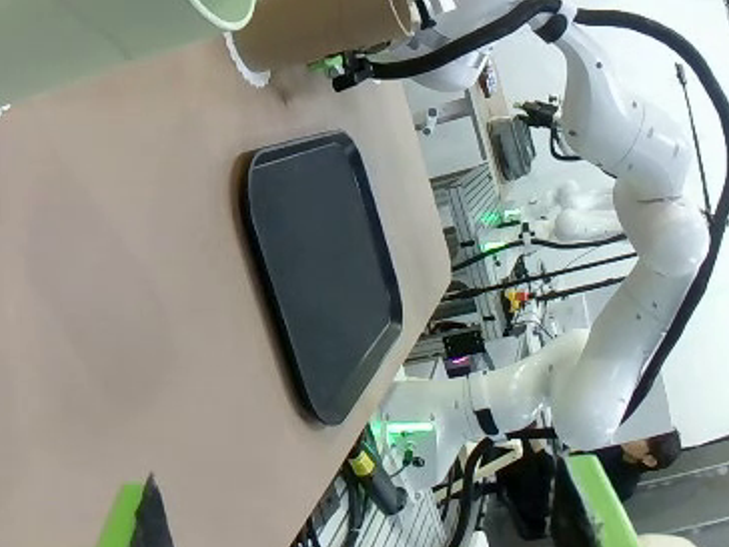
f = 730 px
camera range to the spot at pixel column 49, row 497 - 333 millimetres
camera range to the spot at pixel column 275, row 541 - 541 millimetres
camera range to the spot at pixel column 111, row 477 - 384 millimetres
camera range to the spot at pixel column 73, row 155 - 420 millimetres
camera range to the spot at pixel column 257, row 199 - 660 millimetres
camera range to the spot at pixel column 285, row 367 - 644 millimetres
